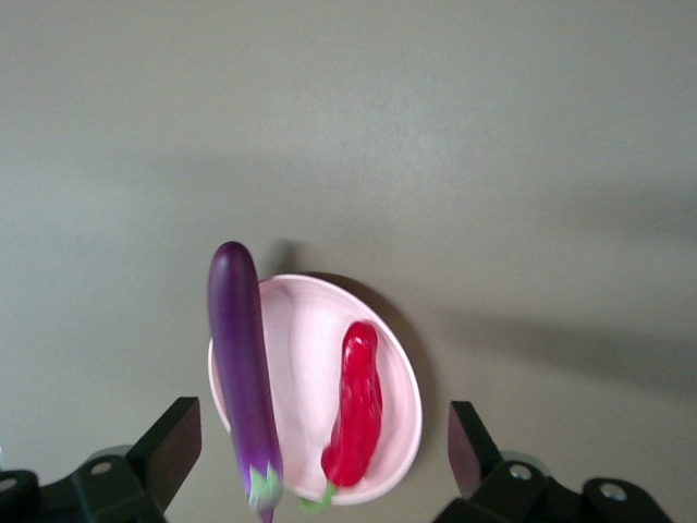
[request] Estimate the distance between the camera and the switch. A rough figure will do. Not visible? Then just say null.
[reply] null
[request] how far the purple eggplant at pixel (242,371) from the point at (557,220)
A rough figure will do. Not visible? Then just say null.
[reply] 24 centimetres
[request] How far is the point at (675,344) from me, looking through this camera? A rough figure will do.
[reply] 25 centimetres
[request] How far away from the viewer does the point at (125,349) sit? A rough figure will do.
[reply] 47 centimetres
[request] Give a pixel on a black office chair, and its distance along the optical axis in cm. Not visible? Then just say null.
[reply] null
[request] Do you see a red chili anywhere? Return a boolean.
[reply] True
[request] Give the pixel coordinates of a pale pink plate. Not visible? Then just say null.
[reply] (300,360)
